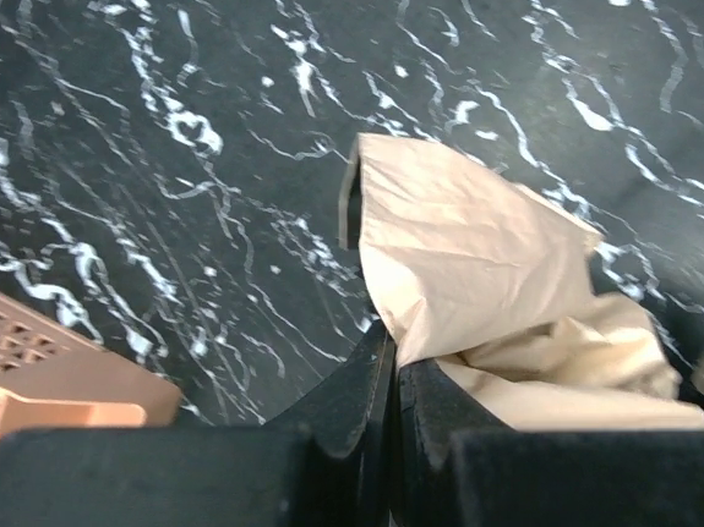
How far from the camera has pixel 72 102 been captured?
40.0cm

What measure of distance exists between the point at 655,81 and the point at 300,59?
22.1 centimetres

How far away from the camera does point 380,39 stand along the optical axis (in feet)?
1.102

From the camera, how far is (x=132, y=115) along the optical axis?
0.388m

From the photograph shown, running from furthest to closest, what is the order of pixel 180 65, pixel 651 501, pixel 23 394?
pixel 180 65
pixel 23 394
pixel 651 501

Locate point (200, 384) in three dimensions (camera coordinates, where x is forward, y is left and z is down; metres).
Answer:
(0.395, 0.109, 0.088)

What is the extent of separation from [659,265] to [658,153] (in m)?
0.068

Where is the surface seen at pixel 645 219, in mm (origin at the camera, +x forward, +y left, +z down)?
(304, -178, -27)

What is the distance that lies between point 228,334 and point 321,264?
8.6cm

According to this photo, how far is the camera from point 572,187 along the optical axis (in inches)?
12.34

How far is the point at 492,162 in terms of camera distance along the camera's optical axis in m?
0.325

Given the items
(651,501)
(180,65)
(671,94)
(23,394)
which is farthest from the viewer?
(180,65)

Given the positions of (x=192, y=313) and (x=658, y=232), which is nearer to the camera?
(x=658, y=232)

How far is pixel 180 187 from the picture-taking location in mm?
383

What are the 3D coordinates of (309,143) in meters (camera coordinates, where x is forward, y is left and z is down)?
(0.355, 0.027, -0.080)

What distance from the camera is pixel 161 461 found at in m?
0.033

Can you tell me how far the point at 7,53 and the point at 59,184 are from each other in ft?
0.338

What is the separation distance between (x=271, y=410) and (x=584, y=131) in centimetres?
28.0

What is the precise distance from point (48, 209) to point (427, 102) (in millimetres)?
292

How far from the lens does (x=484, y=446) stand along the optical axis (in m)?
0.032

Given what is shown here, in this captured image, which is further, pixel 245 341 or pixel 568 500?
pixel 245 341

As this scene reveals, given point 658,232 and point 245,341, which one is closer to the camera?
point 658,232

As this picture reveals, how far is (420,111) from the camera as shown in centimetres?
33.4
